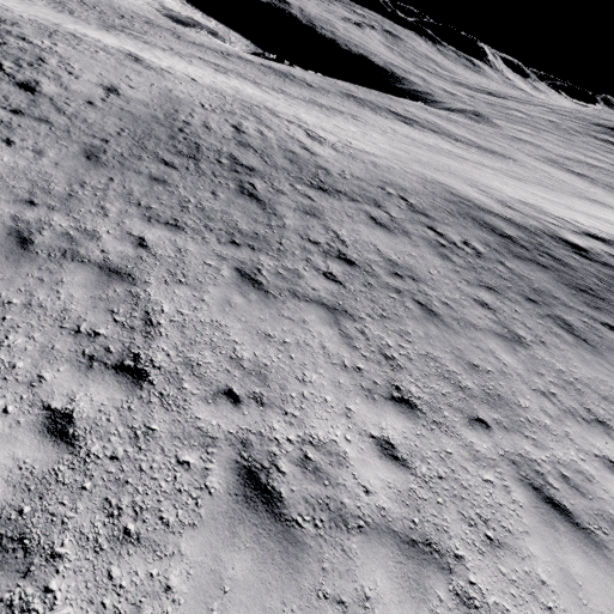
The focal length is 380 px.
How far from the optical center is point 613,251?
1694 cm

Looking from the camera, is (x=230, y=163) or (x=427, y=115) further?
(x=427, y=115)

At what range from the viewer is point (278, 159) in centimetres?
1341

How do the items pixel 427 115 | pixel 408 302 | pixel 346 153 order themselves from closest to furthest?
pixel 408 302 → pixel 346 153 → pixel 427 115

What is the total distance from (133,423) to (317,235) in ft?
22.1

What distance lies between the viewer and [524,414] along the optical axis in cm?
709

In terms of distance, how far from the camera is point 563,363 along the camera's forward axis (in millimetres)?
8848

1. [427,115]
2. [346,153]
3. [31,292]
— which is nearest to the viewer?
[31,292]

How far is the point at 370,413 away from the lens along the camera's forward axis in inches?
233

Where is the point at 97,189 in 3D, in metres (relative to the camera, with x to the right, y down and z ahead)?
(-4.76, -2.68, 8.25)

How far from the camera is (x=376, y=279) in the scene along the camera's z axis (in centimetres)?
915

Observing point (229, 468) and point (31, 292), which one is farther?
point (31, 292)

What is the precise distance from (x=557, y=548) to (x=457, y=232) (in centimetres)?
1002

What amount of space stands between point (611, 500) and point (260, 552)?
5371 millimetres

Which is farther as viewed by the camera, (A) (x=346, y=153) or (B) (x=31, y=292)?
(A) (x=346, y=153)

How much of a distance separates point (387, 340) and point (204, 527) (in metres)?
4.62

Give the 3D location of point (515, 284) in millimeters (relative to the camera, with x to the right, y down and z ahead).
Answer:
(5954, -701, 11392)

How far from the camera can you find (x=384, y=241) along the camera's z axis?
35.9 ft

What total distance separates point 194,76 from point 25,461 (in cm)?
2535

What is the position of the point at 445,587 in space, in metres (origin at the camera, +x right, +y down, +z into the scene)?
(1.43, 2.90, 4.31)

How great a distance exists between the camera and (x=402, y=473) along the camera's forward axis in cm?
526

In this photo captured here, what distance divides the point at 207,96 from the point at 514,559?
2001 cm

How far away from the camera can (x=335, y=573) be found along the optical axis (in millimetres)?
4032
